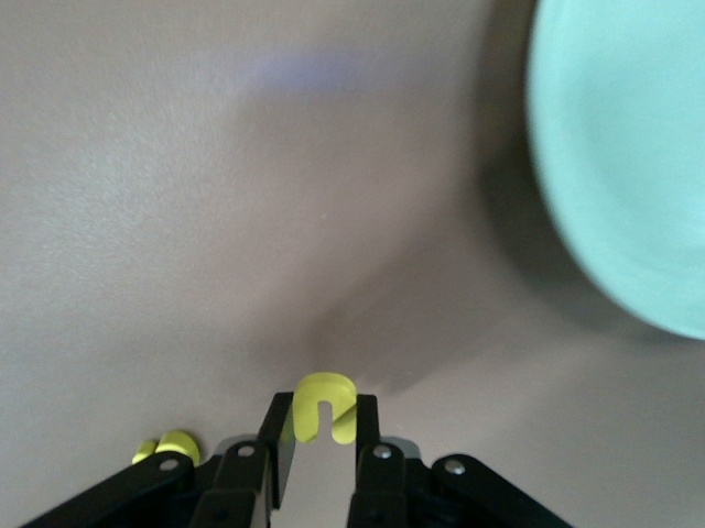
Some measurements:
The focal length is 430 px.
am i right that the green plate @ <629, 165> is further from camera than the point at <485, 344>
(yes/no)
no
